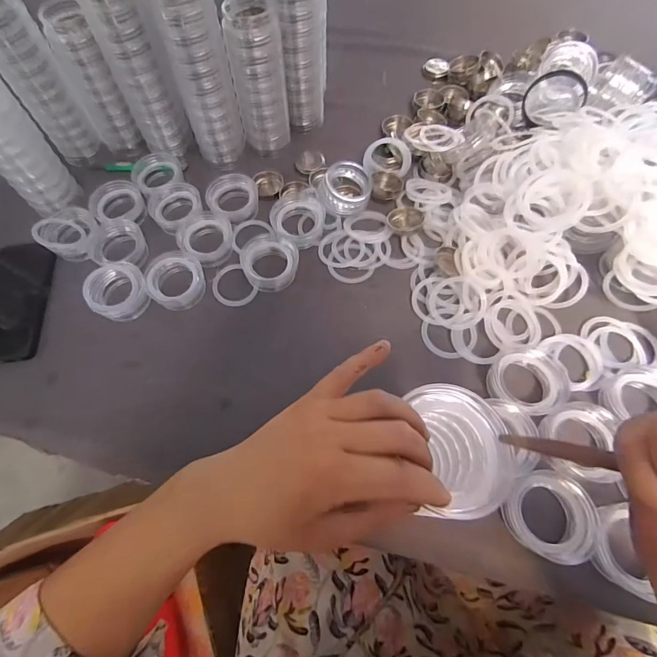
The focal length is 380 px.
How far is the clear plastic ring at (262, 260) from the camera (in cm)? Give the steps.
Endpoints: (239, 261), (299, 261)
Physical size ≈ 7.2 cm
Apparent size = 299 − 239 = 60 px
Depth = focal length × physical size / apparent size = 380 × 7.2 / 60 = 45.6 cm
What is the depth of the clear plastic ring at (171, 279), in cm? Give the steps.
Endpoints: (144, 282), (206, 282)
Physical size ≈ 7.5 cm
Apparent size = 206 − 144 = 62 px
Depth = focal length × physical size / apparent size = 380 × 7.5 / 62 = 46.0 cm
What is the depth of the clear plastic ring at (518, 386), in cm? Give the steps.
Endpoints: (486, 383), (570, 383)
Physical size ≈ 8.5 cm
Apparent size = 570 − 486 = 84 px
Depth = focal length × physical size / apparent size = 380 × 8.5 / 84 = 38.5 cm
